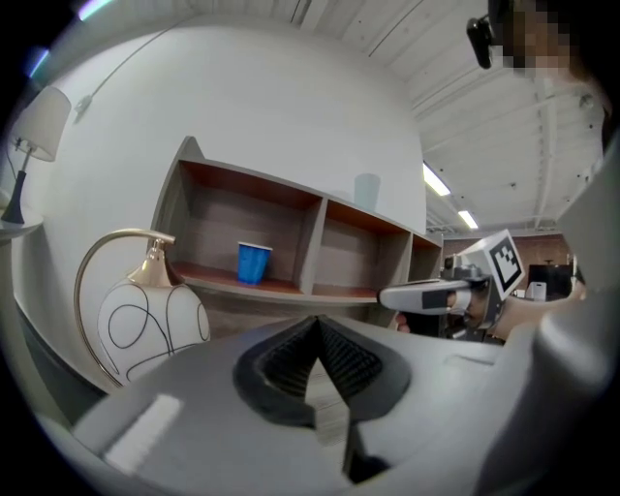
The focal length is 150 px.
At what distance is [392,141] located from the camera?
0.58m

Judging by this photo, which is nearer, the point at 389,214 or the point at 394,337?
the point at 394,337

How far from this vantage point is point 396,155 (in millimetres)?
584

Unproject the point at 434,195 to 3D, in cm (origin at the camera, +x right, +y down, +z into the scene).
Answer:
(258.7, -112.7, 245.0)

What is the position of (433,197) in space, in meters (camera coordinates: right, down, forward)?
(2.637, -1.116, 2.533)

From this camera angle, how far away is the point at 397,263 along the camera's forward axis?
16.84 inches

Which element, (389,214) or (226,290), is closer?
(226,290)

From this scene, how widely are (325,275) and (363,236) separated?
194 millimetres

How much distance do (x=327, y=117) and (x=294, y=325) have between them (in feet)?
2.20

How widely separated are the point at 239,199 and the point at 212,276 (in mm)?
211

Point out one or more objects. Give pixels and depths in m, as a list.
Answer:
- blue cup (254, 262): 0.269 m

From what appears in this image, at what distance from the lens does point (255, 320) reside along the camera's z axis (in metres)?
0.36

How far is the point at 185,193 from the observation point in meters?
0.26

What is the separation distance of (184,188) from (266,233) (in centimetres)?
22.5

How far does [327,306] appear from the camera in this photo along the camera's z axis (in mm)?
439

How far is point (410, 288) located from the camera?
0.442 ft

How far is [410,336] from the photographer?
0.198 feet

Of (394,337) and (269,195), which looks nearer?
(394,337)
